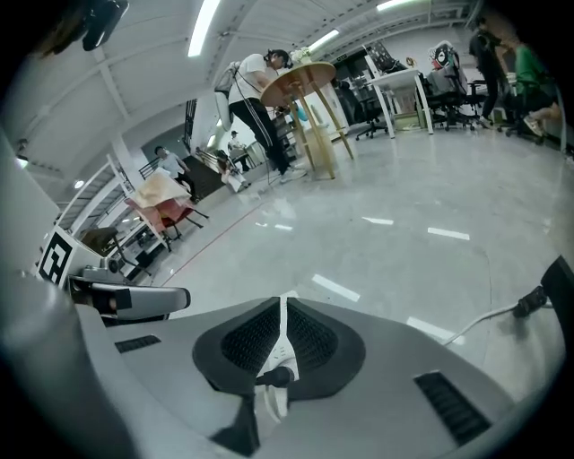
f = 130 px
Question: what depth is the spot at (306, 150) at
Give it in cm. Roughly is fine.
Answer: About 113 centimetres.

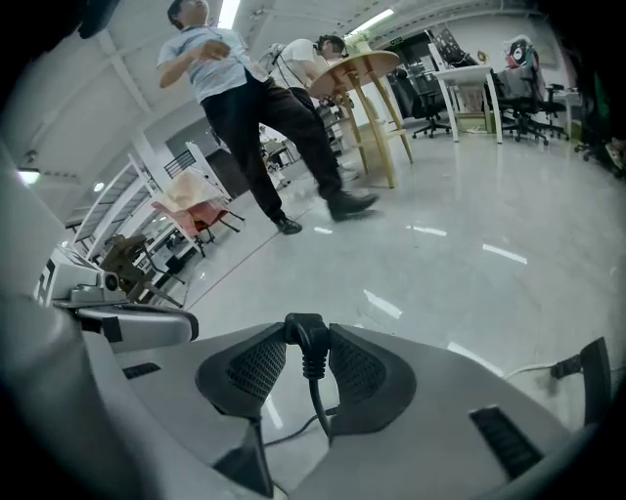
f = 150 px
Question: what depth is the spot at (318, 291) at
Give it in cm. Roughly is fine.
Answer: About 46 centimetres.

